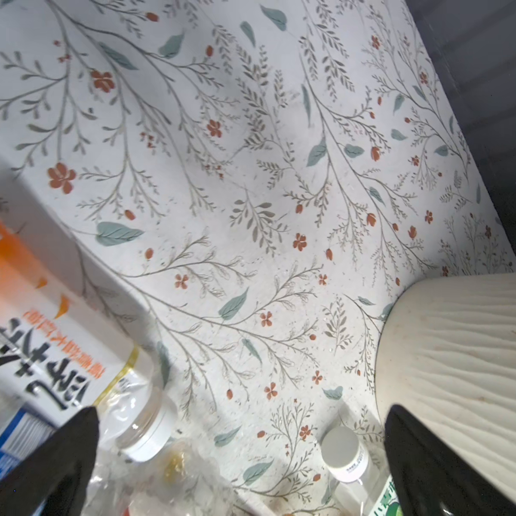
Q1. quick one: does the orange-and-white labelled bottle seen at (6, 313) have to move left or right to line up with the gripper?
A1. Right

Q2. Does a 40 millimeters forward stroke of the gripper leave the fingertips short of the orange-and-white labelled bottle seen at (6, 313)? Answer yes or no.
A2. Yes

